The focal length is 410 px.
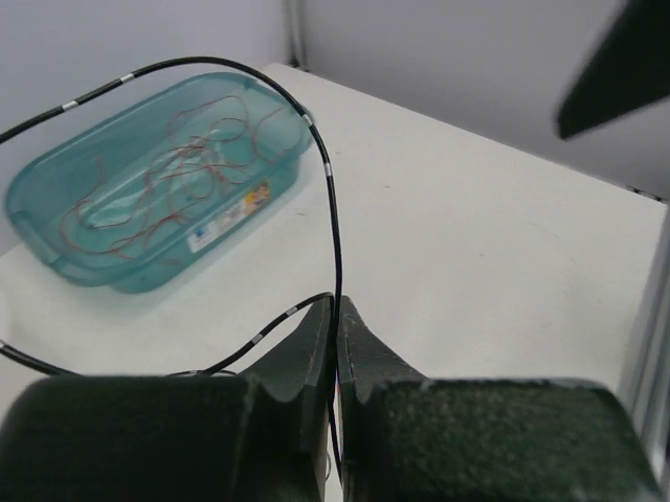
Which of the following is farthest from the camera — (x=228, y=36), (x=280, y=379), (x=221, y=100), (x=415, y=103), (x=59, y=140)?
(x=415, y=103)

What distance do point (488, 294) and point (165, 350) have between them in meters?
0.37

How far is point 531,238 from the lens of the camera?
1.750 feet

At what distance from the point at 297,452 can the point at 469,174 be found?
60.5 centimetres

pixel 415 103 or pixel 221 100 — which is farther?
pixel 415 103

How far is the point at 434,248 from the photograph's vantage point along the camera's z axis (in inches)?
20.72

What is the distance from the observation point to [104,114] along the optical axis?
1.857 ft

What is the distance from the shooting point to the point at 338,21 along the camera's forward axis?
2.422 ft

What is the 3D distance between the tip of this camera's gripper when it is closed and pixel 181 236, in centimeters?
35.0

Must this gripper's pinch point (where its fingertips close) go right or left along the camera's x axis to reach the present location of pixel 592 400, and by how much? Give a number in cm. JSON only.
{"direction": "right", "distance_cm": 2.2}

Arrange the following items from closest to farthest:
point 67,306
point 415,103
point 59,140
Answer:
point 67,306, point 59,140, point 415,103

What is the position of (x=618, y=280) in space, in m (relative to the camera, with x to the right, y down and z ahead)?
(0.341, 0.028, 0.494)

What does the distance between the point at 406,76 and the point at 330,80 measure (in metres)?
0.18

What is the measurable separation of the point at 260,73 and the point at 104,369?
58.7cm

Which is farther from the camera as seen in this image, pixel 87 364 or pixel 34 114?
pixel 34 114

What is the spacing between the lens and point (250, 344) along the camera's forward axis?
45.2 cm

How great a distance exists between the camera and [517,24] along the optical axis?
1.907 feet

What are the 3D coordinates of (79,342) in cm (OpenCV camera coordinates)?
(-29.1, 9.6, 45.9)

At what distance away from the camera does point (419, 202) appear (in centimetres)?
57.4

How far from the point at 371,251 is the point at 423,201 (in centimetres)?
11.7

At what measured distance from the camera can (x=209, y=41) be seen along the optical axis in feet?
2.16

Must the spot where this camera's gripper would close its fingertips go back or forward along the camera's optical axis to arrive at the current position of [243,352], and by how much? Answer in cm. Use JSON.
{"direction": "forward", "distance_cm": 29.8}

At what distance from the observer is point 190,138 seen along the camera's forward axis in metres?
0.64

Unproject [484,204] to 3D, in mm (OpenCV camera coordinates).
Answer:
(204, -74, 570)

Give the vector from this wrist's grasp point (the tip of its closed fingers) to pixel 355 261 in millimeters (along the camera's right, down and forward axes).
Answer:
(24, -12, 367)

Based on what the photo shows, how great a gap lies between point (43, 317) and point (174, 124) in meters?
0.33

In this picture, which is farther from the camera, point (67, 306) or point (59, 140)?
point (59, 140)
